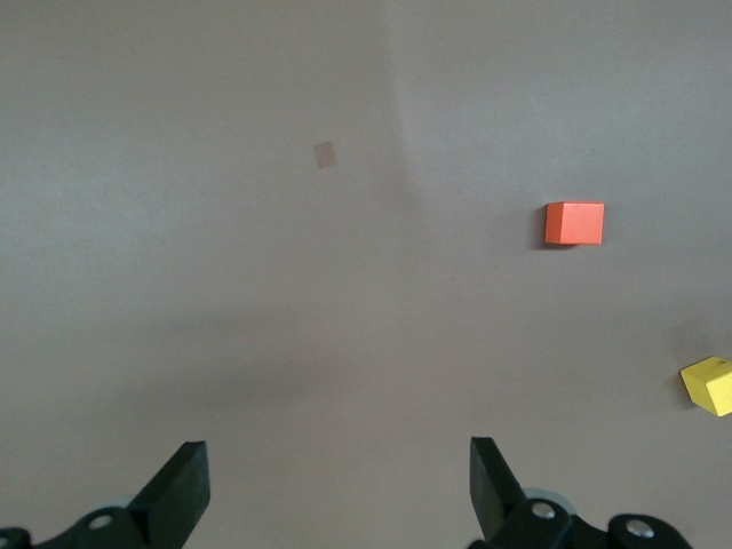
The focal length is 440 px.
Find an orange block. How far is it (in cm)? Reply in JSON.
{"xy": [573, 222], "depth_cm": 51.2}
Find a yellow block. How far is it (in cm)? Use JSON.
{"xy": [707, 378], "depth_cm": 55.0}
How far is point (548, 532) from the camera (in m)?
0.10
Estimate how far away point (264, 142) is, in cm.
54.4
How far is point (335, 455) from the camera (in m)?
0.60
